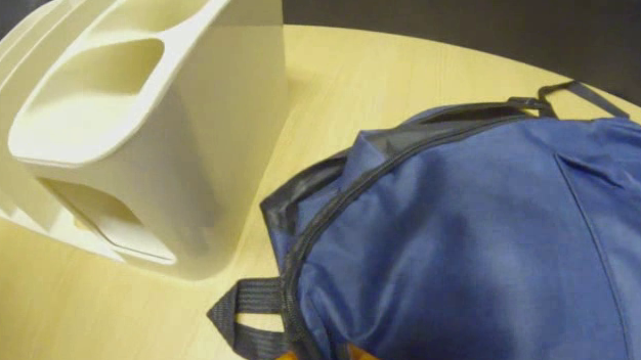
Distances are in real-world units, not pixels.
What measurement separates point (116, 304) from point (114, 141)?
0.184m

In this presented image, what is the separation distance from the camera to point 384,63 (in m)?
0.438

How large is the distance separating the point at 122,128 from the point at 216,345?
0.171 metres

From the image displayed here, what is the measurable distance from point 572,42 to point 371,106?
37.6 centimetres

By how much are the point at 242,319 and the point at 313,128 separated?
0.222 meters

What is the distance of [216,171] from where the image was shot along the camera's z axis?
0.202 metres

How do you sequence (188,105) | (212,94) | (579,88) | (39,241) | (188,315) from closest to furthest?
(188,105), (212,94), (188,315), (39,241), (579,88)

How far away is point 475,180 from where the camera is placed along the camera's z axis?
222mm

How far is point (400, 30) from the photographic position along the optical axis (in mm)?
510

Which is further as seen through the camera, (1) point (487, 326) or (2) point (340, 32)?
(2) point (340, 32)

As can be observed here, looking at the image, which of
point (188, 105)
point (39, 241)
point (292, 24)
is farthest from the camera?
point (292, 24)

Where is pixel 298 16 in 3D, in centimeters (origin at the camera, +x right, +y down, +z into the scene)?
(-3.9, -33.9, 54.8)

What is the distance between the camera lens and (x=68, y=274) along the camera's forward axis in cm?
23.6

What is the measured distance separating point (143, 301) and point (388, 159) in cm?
22.0

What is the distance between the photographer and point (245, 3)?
0.192m

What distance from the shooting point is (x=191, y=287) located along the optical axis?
22.7cm

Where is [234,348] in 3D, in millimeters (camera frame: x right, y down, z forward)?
(-58, 125, 195)

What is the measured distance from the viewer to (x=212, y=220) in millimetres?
205

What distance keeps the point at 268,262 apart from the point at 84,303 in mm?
172

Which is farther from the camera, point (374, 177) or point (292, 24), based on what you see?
point (292, 24)

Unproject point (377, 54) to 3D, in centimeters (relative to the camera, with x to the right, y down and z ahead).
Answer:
(8.0, -20.9, 45.7)

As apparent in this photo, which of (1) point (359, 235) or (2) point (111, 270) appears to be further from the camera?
(2) point (111, 270)

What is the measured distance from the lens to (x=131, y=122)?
0.118 m
